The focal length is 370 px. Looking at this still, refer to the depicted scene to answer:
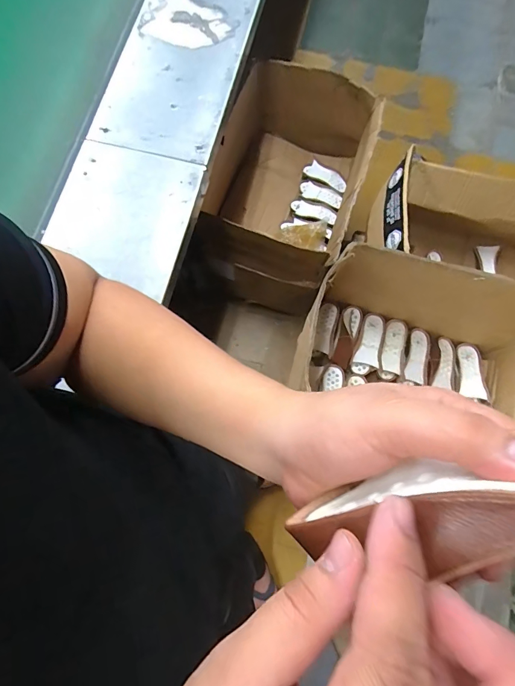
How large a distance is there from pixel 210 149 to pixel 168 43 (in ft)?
0.86

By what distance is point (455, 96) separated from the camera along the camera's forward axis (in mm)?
1689

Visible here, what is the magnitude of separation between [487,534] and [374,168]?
179.2 cm

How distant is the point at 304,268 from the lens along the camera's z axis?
1088mm

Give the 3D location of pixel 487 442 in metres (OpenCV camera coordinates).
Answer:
(0.092, 0.040, 0.146)

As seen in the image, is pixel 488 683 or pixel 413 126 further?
pixel 413 126

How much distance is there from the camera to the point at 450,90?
5.541ft

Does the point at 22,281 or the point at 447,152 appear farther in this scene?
the point at 447,152

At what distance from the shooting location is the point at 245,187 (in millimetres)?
1379

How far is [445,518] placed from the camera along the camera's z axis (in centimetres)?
13.7

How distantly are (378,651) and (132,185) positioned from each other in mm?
758

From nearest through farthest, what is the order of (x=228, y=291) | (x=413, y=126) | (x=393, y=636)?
1. (x=393, y=636)
2. (x=228, y=291)
3. (x=413, y=126)

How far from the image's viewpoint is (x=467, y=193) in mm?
1050

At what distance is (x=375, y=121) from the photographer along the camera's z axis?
1145 mm

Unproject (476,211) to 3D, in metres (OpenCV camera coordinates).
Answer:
(0.638, -0.382, 1.065)

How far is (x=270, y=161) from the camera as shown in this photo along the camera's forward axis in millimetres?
1443

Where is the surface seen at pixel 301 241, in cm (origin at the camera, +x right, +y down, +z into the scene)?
(15.8, -36.2, 130.2)

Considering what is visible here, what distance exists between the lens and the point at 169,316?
1.041ft

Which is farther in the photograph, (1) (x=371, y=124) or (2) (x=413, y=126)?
(2) (x=413, y=126)

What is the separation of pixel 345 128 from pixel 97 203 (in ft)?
3.65

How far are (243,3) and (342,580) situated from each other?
1.09m

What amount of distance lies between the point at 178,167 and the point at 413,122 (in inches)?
62.36

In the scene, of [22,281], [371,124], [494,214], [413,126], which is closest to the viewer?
[22,281]
